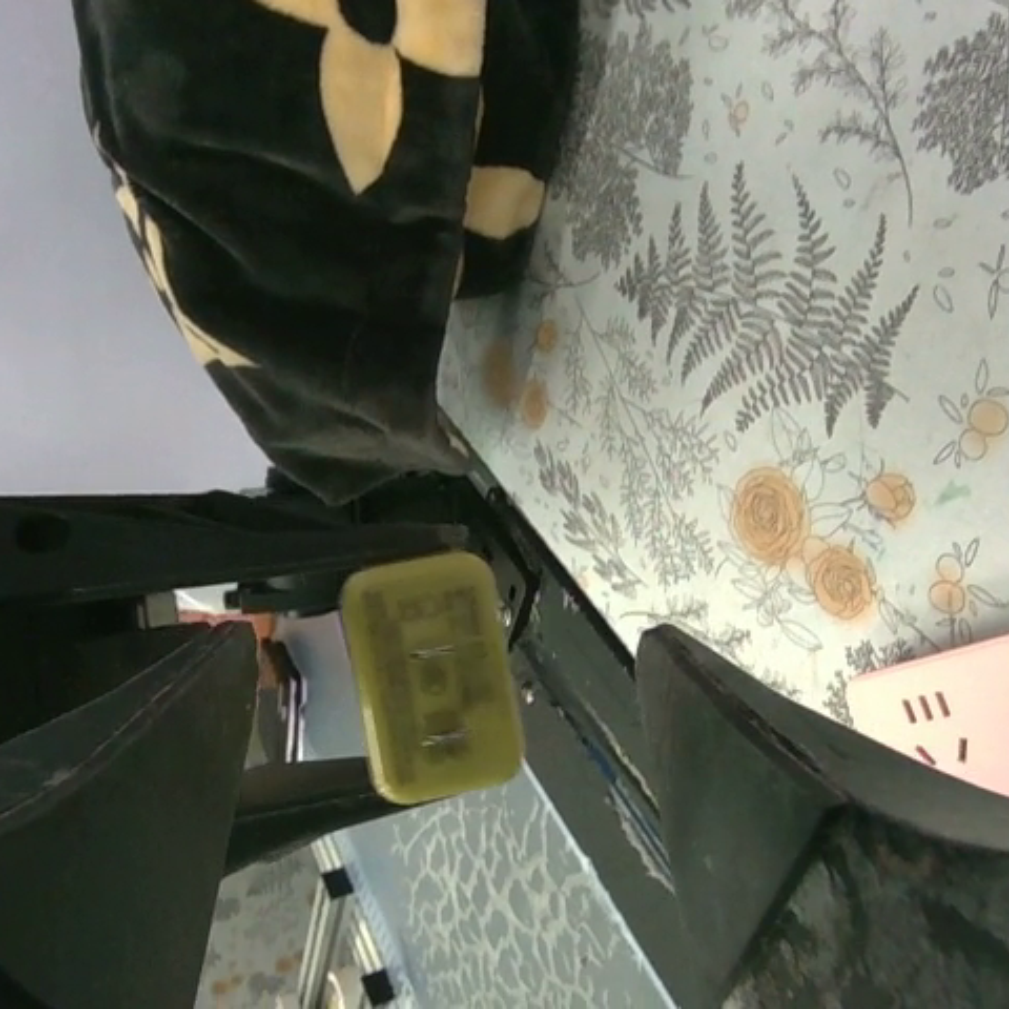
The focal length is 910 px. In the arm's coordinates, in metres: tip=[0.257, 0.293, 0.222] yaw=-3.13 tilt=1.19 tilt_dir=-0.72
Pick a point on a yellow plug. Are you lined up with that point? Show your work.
Yellow plug: pixel (415, 604)
Going straight down, the gripper lands at: (495, 618)
Gap right in the image ≈ -0.009 m
Gap up in the image ≈ 0.001 m
Image right, in the arm's axes = (cos(yaw), sin(yaw)) = (cos(-3.13), sin(-3.13)) = (-1.000, -0.012)
Image up, in the arm's axes = (-sin(yaw), cos(yaw)) = (0.012, -1.000)
Move = gap right * image right + gap up * image up = -0.009 * (-1.000, -0.012) + 0.001 * (0.012, -1.000) = (0.009, -0.001) m
Target = tip + move = (0.257, 0.293) + (0.009, -0.001) = (0.266, 0.292) m
Distance to move = sqrt(0.009^2 + (-0.001)^2) = 0.009 m
Lined up (within 0.02 m)? 0.009 < 0.02, so yes
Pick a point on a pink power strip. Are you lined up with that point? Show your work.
Pink power strip: pixel (942, 705)
Going straight down, the gripper lands at: (495, 618)
Gap right in the image ≈ -0.034 m, ignoring height (the point only appears right of the landing spot because of the viewpoint)
Gap up in the image ≈ -0.067 m
Image right, in the arm's axes = (cos(yaw), sin(yaw)) = (cos(-3.13), sin(-3.13)) = (-1.000, -0.012)
Image up, in the arm's axes = (-sin(yaw), cos(yaw)) = (0.012, -1.000)
Move = gap right * image right + gap up * image up = -0.034 * (-1.000, -0.012) + (-0.067) * (0.012, -1.000) = (0.033, 0.067) m
Target = tip + move = (0.257, 0.293) + (0.033, 0.067) = (0.290, 0.360) m
Distance to move = sqrt(0.033^2 + 0.067^2) = 0.075 m
Lined up (within 0.02 m)? 0.075 >= 0.02, so no
